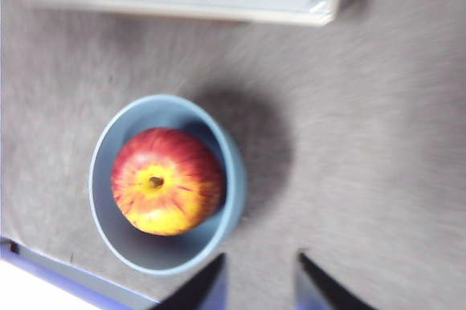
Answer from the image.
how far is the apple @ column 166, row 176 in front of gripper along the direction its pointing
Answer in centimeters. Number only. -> 10.9
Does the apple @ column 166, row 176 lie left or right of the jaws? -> left
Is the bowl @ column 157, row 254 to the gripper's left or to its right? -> left
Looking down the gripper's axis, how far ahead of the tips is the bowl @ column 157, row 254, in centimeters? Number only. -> 11.6
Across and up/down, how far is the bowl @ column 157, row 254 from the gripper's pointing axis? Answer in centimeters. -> 7.7 left and 6.7 down
